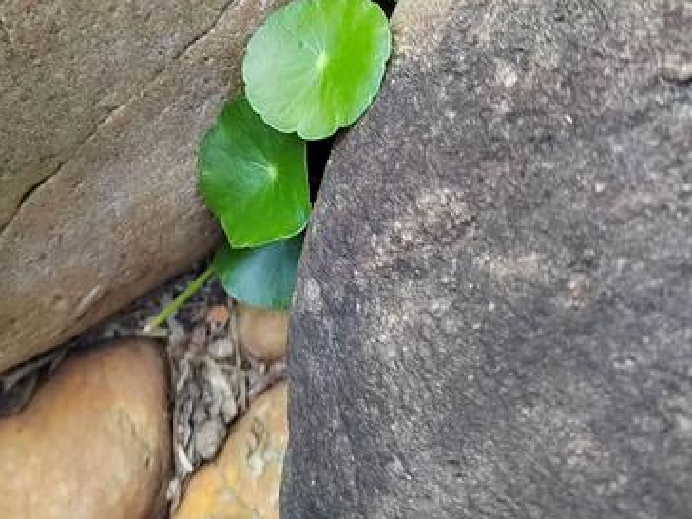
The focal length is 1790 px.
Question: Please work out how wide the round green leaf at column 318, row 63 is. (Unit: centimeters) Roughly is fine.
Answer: 4 centimeters.

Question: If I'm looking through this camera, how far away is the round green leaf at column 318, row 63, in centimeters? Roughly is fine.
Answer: 40 centimeters.

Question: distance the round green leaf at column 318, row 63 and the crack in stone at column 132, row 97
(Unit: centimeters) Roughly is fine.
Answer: 4 centimeters.

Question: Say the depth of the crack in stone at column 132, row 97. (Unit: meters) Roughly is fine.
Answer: 0.40 meters.

